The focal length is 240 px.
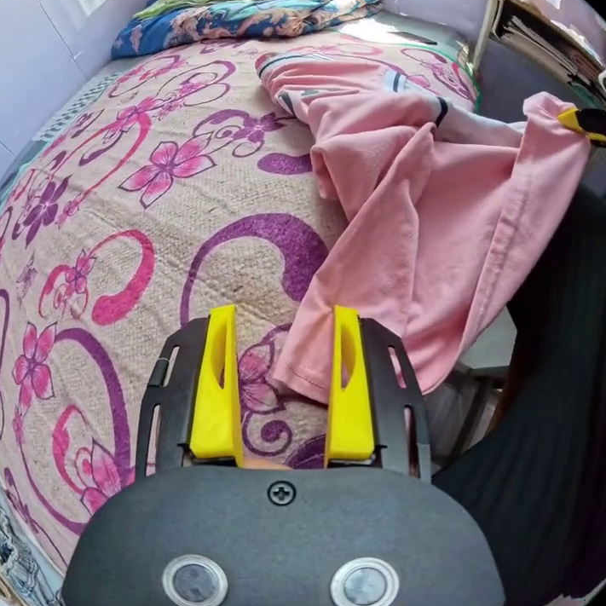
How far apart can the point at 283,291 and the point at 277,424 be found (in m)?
0.10

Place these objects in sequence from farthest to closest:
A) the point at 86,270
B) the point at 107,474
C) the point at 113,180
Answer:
the point at 113,180
the point at 86,270
the point at 107,474

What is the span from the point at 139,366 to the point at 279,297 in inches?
5.21

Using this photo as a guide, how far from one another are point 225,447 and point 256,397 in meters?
0.10

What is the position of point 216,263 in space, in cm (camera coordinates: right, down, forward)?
(-7.1, -3.3, 18.8)

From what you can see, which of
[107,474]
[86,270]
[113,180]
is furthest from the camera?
[113,180]

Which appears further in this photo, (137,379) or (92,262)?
(92,262)

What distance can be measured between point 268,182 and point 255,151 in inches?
2.46

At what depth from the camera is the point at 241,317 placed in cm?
17.2

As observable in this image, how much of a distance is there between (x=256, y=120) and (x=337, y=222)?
0.20 meters

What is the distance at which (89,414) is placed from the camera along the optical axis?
6.00 inches

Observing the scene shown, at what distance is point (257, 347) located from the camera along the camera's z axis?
0.546 feet

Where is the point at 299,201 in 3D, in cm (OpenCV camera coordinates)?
(-0.2, -8.9, 20.1)

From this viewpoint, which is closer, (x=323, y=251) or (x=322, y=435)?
(x=322, y=435)

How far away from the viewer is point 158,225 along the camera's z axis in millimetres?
210

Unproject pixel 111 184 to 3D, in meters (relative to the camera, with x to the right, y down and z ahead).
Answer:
(-0.265, -0.169, 0.243)

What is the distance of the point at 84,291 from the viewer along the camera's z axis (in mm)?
196

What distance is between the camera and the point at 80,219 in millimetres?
230

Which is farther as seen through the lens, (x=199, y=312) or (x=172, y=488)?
(x=199, y=312)

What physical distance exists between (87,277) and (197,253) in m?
0.15

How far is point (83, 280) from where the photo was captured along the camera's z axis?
0.20 metres

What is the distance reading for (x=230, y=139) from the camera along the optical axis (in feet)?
0.81

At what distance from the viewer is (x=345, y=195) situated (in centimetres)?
16.4
